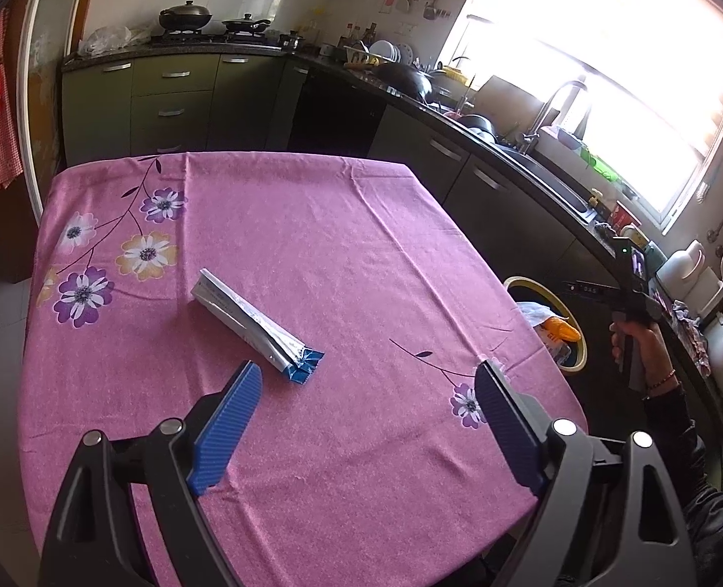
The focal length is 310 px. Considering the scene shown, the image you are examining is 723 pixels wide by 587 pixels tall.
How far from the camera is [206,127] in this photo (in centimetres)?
135.4

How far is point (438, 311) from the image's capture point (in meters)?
0.344

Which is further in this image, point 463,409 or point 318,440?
point 463,409

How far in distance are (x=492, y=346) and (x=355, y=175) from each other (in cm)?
33.9

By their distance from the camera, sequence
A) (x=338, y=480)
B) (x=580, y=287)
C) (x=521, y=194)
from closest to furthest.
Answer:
(x=338, y=480) → (x=580, y=287) → (x=521, y=194)

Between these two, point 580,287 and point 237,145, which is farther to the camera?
point 237,145

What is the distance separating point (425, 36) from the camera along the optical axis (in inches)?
47.96

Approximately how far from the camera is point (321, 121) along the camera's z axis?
4.120 feet

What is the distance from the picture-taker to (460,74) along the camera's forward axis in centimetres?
117.3

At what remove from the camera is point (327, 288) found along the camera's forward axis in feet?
1.023

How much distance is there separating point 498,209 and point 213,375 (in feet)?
2.775

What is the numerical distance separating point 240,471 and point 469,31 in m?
1.901

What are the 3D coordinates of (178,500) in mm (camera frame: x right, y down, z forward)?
(-41, 46, 47)

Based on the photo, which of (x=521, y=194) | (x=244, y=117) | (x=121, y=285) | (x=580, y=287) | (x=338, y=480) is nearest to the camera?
(x=338, y=480)

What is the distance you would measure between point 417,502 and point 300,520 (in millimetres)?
89

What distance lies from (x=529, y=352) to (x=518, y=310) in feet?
0.246

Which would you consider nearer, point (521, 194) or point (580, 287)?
point (580, 287)

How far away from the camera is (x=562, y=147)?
99.2 cm

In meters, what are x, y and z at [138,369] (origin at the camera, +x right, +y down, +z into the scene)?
(-0.173, 0.060, 0.186)

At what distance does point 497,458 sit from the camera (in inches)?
9.25

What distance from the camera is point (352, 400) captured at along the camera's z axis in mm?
238

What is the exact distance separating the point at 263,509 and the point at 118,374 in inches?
5.79

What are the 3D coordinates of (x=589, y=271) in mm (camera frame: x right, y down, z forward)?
(606, -55, 649)
